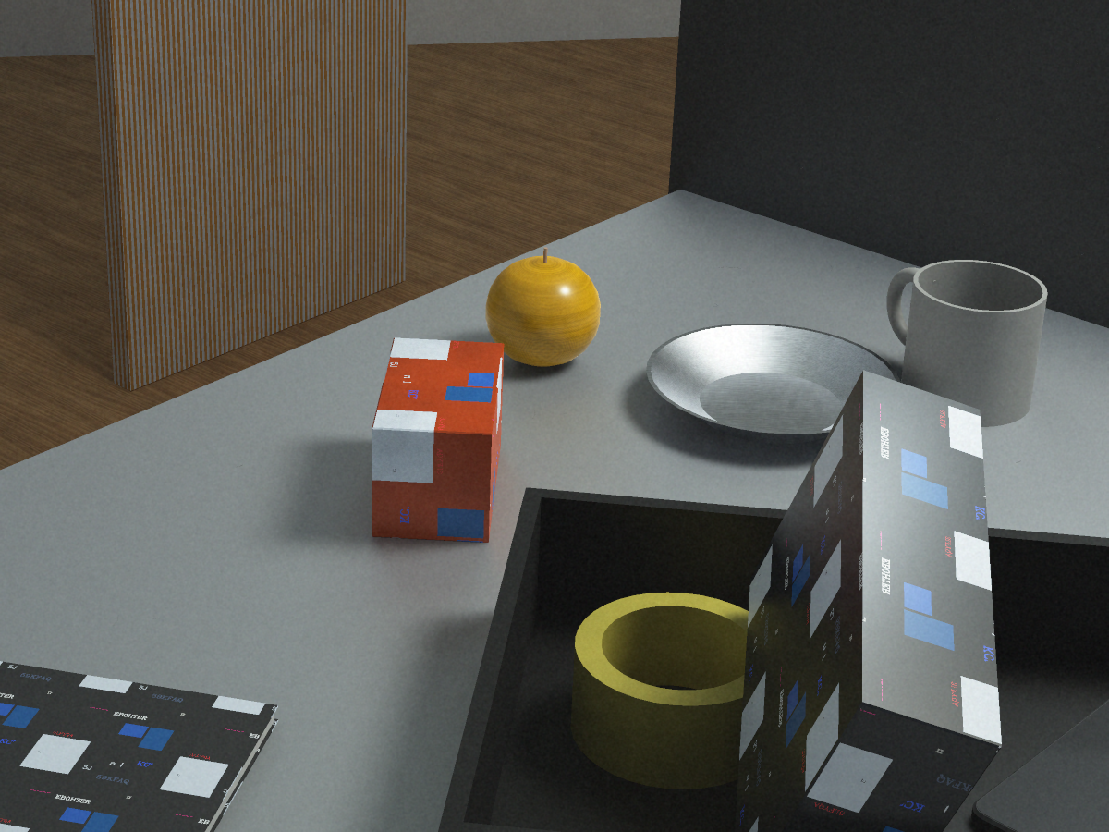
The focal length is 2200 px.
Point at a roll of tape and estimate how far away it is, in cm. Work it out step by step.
Position in the image: (655, 717)
Edge pixels: (573, 684), (743, 694)
Apparent span = sqrt((743 - 573)**2 + (694 - 684)**2) = 170 px
Real span ~ 8.4 cm
Depth = focal length * real span / apparent span = 2200 * 8.4 / 170 = 108.7 cm
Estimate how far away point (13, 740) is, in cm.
105.6
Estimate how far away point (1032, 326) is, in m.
1.400
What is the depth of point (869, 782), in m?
0.875
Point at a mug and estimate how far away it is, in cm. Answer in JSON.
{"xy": [968, 338], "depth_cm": 139.2}
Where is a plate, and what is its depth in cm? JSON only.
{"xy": [762, 379], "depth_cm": 146.0}
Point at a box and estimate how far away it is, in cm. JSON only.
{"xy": [874, 628], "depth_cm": 88.3}
